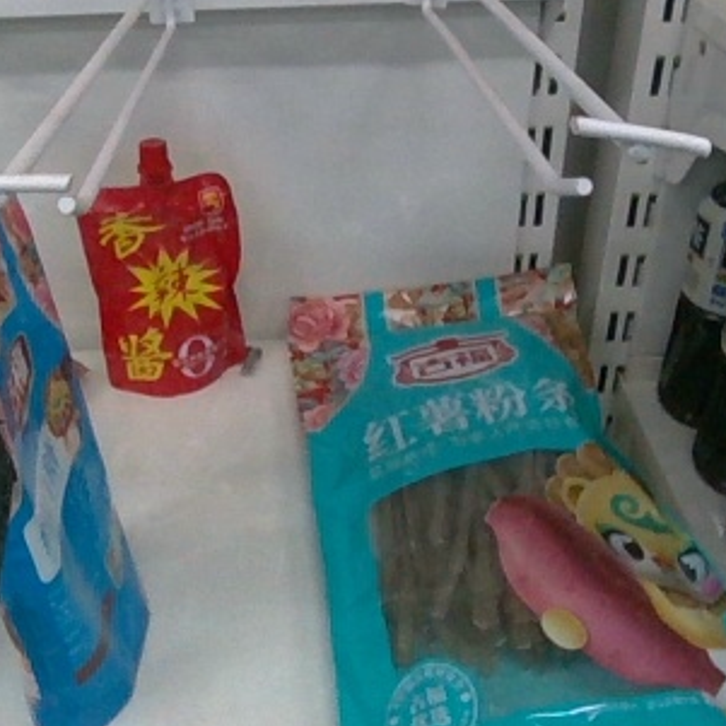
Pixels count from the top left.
> Moving the teal noodle bag at (536, 541) horizontally to reach the blue pouch at (56, 490): right or left?
left
> Horizontal direction for moving the teal noodle bag at (536, 541) to the red sachet at (162, 300)? (left/right)
left
> Would the red sachet at (162, 300) be too wide to fit between fingers spread 5.8 inches apart?
no
> Measured from the camera, is the red sachet at (162, 300) farther or closer than the blue pouch at (56, 490)?
farther
> If someone slid the red sachet at (162, 300) over to the blue pouch at (56, 490), would it travel up or down in the frame?
down
> To reach the red sachet at (162, 300), which vertical direction in the picture must the teal noodle bag at (536, 541) travel?
up
